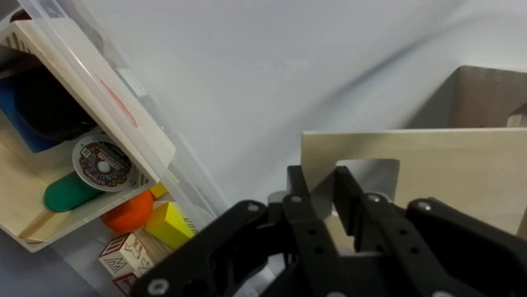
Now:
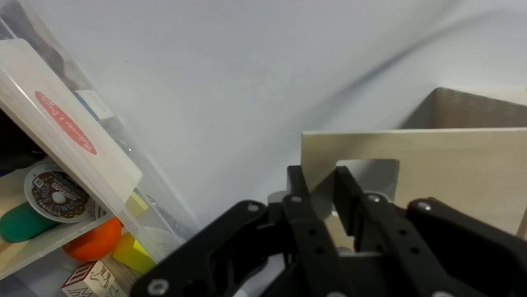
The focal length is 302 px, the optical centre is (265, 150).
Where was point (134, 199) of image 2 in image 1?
[169, 173]
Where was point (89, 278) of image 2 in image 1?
[124, 249]
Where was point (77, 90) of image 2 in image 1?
[117, 69]
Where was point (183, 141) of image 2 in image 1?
[213, 119]
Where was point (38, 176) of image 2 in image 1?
[85, 146]
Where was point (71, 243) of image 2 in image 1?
[108, 214]
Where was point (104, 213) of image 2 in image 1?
[147, 181]
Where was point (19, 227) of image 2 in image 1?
[63, 198]
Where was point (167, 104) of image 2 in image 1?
[198, 84]
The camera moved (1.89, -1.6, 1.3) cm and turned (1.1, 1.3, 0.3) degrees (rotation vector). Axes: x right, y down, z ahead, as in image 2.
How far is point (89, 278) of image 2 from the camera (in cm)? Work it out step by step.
Match in image 1: (124, 249)
Lens distortion: small
Corrected for the turn = (124, 249) rotated by (-1.1, -1.3, -0.3) degrees = (115, 257)
Parallax in x = 115 - 89 = 26 px
Pixels from centre = 115 - 265 = -150 px
Depth = (focal length · move right - pixels from centre · move ahead) / parallax = (302 · 1.89 - (-150) · 1.3) / 26 = (570.78 - (-195)) / 26 = 765.78 / 26 = 29.5 cm
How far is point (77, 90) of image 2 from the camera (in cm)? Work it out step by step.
Match in image 1: (117, 69)
Lens distortion: small
Corrected for the turn = (117, 69) rotated by (-1.1, -1.3, -0.3) degrees = (109, 75)
Parallax in x = 109 - 77 = 32 px
Pixels from centre = 109 - 265 = -156 px
Depth = (focal length · move right - pixels from centre · move ahead) / parallax = (302 · 1.89 - (-156) · 1.3) / 32 = (570.78 - (-202.8)) / 32 = 773.58 / 32 = 24.2 cm
